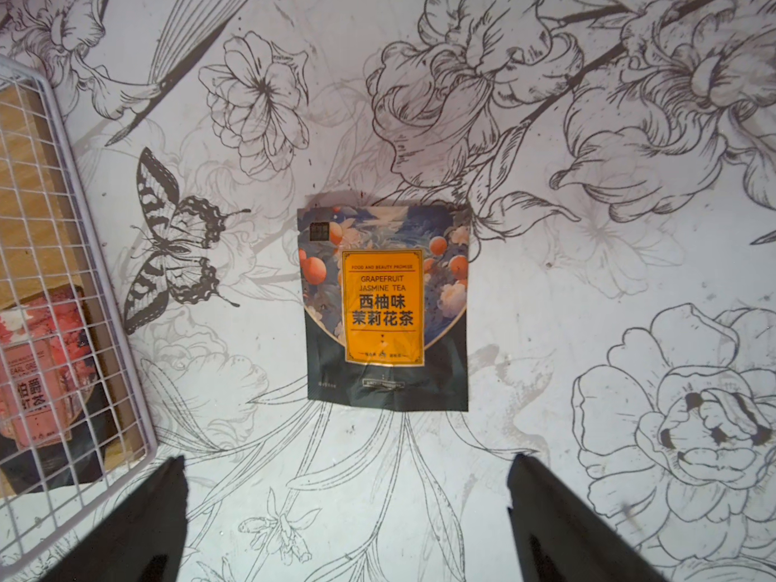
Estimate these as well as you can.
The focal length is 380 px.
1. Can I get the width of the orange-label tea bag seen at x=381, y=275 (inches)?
1.5 in.
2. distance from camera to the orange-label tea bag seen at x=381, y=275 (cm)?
17.4 cm.
